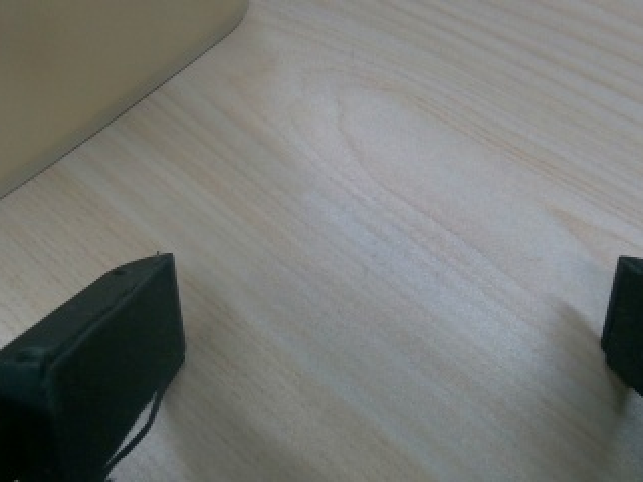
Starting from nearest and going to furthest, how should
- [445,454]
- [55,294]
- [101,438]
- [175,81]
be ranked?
[101,438] < [445,454] < [55,294] < [175,81]

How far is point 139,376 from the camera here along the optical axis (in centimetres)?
7.6

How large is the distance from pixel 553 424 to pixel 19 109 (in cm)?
14.8

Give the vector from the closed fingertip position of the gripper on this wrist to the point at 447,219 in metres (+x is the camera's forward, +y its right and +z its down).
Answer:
(0.005, 0.018, -0.014)

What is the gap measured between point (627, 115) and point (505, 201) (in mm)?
53

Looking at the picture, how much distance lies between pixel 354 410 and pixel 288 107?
0.091m

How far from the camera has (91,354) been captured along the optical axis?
0.210ft

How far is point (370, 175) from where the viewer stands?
0.124 meters

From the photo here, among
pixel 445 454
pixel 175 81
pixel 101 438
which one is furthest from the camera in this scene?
pixel 175 81

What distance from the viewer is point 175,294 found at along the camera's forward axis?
87 millimetres

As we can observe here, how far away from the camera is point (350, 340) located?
0.104 m

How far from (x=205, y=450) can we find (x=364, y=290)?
0.051m

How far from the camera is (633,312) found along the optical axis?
0.075 m

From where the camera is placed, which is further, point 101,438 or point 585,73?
point 585,73

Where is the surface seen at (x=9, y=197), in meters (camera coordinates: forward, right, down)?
(0.129, -0.088, -0.012)

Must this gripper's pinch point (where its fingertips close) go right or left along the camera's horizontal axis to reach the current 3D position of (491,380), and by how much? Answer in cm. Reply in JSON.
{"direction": "right", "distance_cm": 2.2}

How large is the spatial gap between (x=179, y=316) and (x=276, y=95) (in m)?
0.081

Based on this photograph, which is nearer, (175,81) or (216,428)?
(216,428)

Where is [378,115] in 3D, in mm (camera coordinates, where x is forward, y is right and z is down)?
(134, 18, -39)

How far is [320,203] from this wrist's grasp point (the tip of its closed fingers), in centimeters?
2.7

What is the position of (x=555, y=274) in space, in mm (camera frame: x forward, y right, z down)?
(107, 60, 8)

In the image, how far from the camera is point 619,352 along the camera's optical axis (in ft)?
0.262

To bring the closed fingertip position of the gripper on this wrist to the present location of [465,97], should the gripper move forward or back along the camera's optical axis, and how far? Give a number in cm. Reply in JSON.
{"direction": "forward", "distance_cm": 2.4}

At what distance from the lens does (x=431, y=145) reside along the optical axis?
128 mm

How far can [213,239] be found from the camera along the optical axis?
0.118 metres

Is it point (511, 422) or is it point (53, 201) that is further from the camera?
point (53, 201)

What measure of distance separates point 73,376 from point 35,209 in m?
0.085
